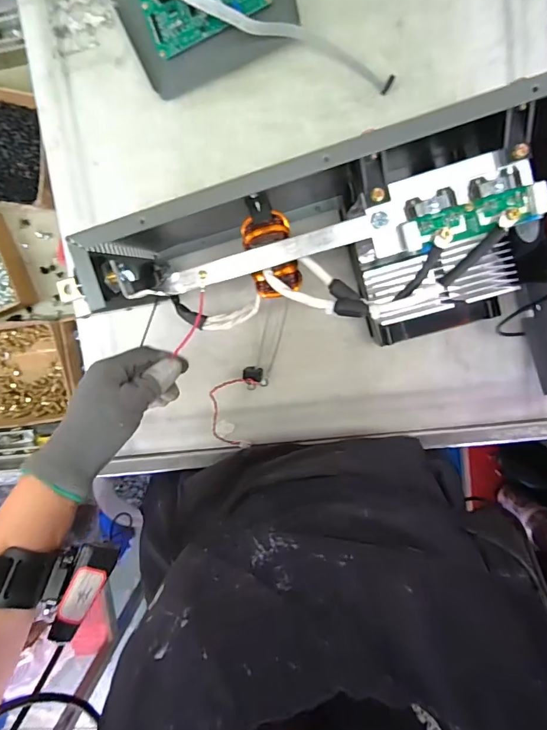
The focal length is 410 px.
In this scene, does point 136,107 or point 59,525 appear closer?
point 59,525

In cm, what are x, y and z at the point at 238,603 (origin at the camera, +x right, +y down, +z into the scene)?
(-1.5, 9.8, 17.6)

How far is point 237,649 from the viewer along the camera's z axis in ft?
0.492

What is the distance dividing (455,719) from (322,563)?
0.082m

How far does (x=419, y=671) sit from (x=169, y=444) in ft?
1.485

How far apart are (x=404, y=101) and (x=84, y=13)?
1.308ft

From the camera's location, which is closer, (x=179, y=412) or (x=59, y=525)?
(x=59, y=525)

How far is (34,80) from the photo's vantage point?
0.494 m

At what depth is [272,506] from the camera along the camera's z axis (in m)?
0.353

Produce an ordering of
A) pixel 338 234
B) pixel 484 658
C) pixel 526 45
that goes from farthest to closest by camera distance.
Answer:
pixel 526 45 > pixel 338 234 > pixel 484 658

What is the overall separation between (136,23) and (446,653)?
62.3 centimetres

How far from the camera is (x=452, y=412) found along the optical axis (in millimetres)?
521

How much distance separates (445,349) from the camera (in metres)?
0.509

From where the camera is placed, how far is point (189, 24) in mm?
439

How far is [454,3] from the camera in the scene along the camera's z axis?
1.453ft

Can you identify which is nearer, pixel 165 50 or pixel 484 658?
pixel 484 658

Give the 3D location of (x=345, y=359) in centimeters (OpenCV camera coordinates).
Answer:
(9.0, -1.0, 52.5)

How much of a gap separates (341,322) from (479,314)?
15.3 centimetres

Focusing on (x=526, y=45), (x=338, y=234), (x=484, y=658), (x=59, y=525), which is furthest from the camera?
(x=526, y=45)

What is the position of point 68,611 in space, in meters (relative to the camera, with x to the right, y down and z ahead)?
(-0.154, 0.182, 0.315)

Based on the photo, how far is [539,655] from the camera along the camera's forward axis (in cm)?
18.5

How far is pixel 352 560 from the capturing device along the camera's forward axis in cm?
23.6

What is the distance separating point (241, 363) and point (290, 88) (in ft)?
1.097
